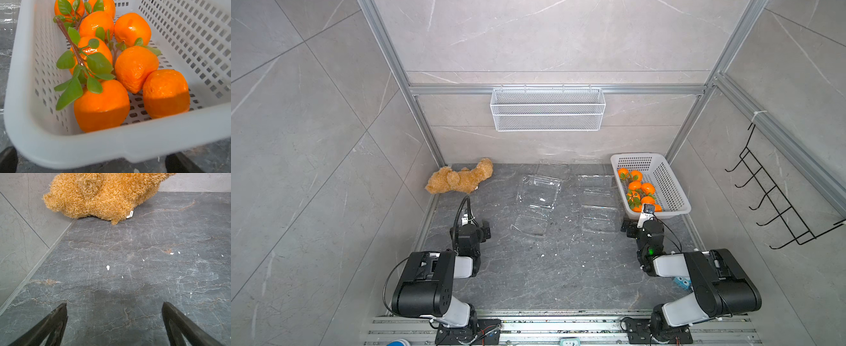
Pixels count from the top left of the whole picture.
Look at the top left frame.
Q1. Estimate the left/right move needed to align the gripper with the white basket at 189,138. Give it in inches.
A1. Estimate: 2.1 inches right.

